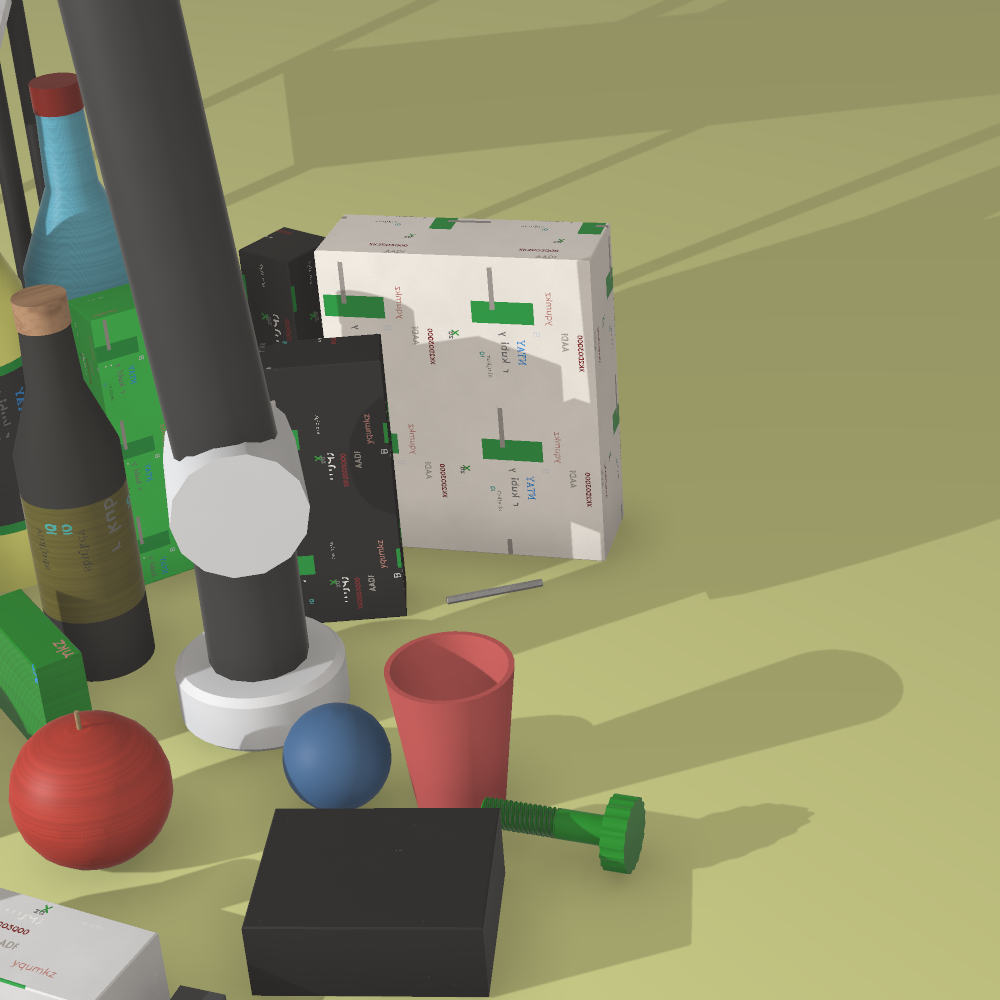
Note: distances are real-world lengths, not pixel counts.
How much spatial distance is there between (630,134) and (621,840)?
106.8cm

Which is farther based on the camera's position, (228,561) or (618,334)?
(618,334)

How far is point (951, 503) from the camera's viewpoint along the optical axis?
4.595 feet

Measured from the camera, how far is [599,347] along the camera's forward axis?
4.299ft

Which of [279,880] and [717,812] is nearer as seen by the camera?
[279,880]

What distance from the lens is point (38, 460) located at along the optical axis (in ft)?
4.009

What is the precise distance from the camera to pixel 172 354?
3.666 ft

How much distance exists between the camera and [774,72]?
7.046 ft

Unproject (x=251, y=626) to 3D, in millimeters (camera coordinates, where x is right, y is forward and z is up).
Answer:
(-134, 1196, -68)

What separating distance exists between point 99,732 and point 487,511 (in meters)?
0.341

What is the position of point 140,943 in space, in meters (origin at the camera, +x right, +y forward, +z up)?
(-0.164, 1.016, -0.203)

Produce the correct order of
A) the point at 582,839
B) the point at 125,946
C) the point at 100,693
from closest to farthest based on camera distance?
the point at 125,946 < the point at 582,839 < the point at 100,693

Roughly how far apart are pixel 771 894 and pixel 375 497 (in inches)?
13.70

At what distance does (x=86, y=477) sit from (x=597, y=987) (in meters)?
0.412

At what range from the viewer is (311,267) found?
4.453 ft

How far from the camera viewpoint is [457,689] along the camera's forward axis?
116.2cm

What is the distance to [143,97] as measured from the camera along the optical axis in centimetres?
104.9
